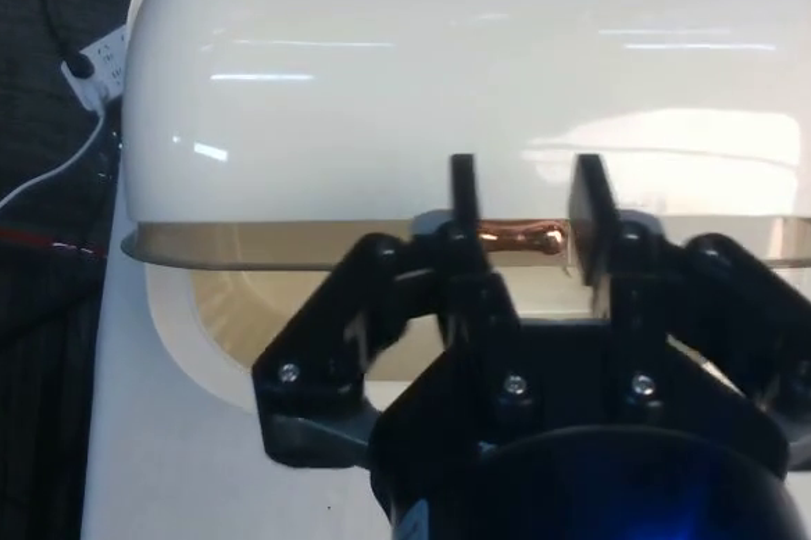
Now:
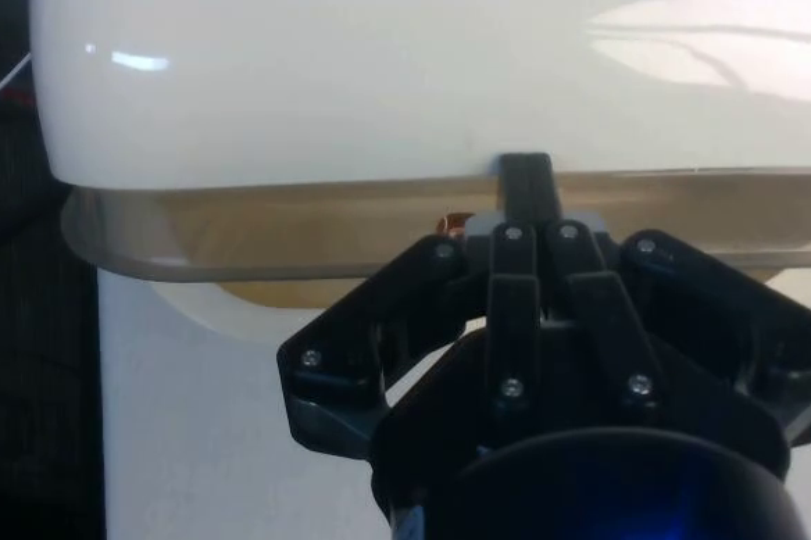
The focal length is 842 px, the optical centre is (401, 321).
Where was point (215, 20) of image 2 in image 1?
[295, 113]
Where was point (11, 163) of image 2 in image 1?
out of view
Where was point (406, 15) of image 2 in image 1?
[442, 117]
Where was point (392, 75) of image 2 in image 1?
[429, 160]
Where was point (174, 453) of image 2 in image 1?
out of view
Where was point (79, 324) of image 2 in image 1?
[28, 455]
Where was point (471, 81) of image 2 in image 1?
[489, 167]
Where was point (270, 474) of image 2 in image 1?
out of view
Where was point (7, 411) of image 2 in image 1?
out of view
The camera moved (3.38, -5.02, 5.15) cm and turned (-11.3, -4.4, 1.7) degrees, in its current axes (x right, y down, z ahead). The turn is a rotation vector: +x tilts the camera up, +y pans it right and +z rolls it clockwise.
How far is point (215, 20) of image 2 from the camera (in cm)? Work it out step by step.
Match in image 1: (295, 113)
Lens distortion: small
With the camera's turn undone = (295, 113) rotated by (11.3, 4.4, -1.7) degrees = (346, -70)
Disparity in x = 346 - 215 = 131 px
Pixels from centre = 346 - 401 = -55 px
Depth = (focal length * move right - pixels from centre * move ahead) / disparity = (842 * 3.38 - (-55) * 5.15) / 131 = (2845.96 - (-283.25)) / 131 = 3129.21 / 131 = 23.9 cm
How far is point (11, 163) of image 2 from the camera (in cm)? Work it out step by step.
Match in image 1: out of view, so can't triangulate
Depth ~ 135.5 cm
